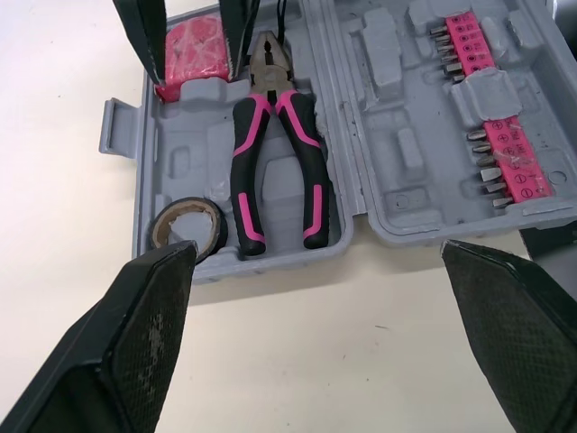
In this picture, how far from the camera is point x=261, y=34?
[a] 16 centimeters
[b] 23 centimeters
b
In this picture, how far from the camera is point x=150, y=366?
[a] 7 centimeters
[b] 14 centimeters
a
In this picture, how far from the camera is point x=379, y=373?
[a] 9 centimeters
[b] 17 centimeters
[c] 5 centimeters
b
